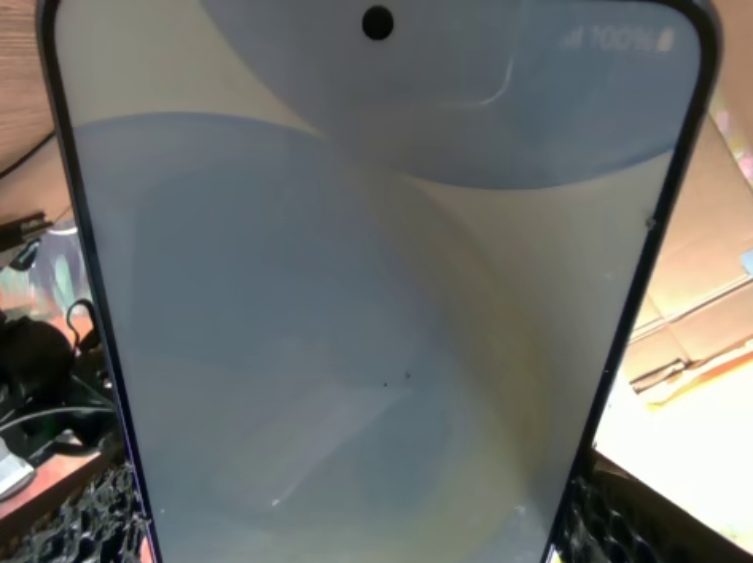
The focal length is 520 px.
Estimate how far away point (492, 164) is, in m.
0.062
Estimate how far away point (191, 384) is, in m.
0.076
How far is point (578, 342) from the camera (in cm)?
7.3
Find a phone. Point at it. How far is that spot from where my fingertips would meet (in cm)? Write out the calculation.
Where the fingertips would meet: at (357, 469), depth ≈ 9.5 cm
Phone: at (373, 175), depth ≈ 6.3 cm
Forward = object depth − fingertip depth = 6.3 − 9.5 = -3.2 cm
Right of the fingertips ≈ 0.2 cm
Down from the fingertips ≈ -4.7 cm
Total distance = √(forward² + right² + down²) = √((-3.2)² + 0.2² + (-4.7)²) = 5.7 cm
